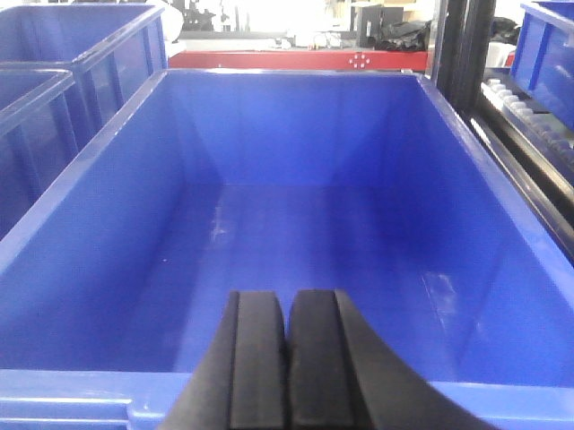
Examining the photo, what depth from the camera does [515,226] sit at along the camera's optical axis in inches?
12.09

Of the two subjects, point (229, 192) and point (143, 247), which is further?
point (229, 192)

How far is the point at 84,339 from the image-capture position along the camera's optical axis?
1.183 feet

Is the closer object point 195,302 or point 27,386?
point 27,386

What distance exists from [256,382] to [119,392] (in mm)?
151

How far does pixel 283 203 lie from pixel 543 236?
374 mm

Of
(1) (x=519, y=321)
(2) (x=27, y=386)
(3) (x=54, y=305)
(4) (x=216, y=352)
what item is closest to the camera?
(4) (x=216, y=352)

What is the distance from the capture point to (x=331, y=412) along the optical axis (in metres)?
0.073

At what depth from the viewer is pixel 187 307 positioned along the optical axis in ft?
1.497

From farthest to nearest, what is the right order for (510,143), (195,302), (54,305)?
(510,143) > (195,302) > (54,305)

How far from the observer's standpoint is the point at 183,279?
0.492 meters

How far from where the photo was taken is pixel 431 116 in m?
0.502

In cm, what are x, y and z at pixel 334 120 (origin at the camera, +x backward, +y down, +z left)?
(-61.9, -11.1, -6.8)

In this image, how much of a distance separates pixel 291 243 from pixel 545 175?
0.432 metres

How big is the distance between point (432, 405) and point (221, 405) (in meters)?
0.034

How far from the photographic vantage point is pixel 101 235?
39.2 cm

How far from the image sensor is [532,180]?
689 mm

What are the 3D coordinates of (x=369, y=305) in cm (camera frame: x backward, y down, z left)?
(-46.0, 10.9, -8.5)

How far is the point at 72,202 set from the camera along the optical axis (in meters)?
0.344

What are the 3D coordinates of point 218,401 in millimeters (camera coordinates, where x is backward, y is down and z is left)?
(-74, 34, 11)

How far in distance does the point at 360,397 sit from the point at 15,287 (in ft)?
0.902

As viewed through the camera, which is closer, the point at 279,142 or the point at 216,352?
the point at 216,352

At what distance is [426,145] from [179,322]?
334 mm
